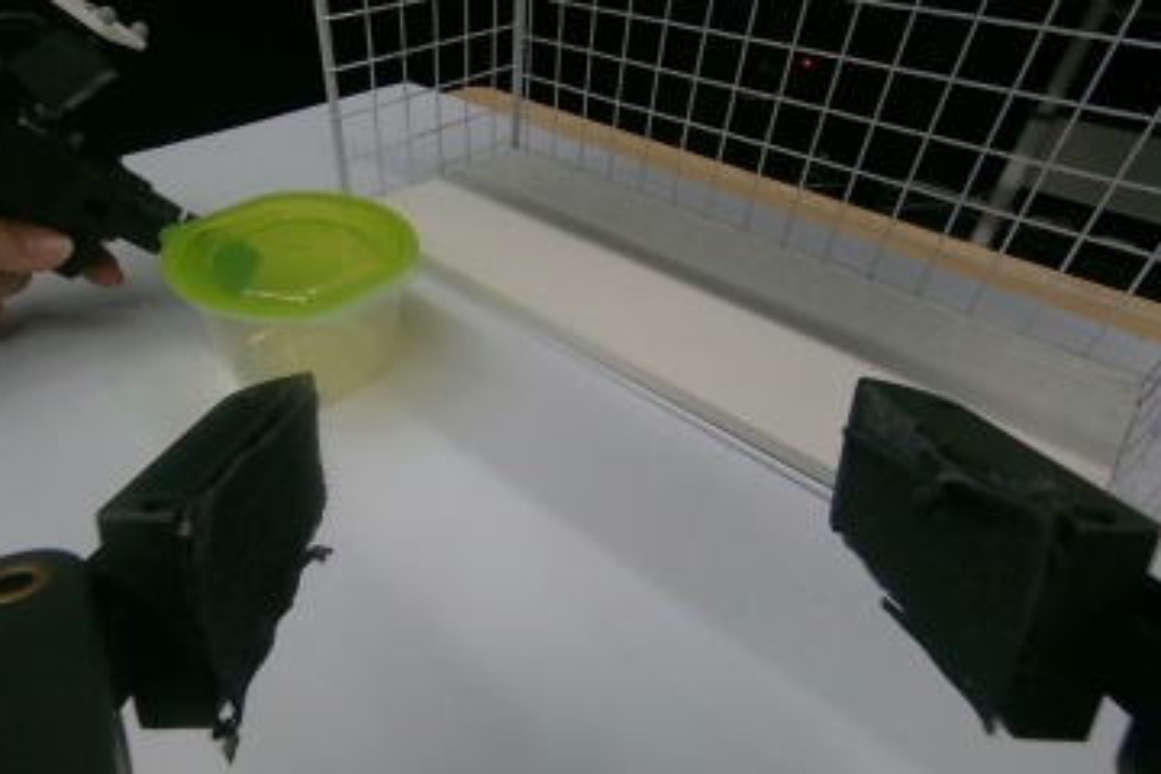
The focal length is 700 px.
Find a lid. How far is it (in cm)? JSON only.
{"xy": [295, 249], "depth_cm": 33.1}
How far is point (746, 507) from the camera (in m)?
0.275
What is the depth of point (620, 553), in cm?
25.6
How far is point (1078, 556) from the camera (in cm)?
6.3
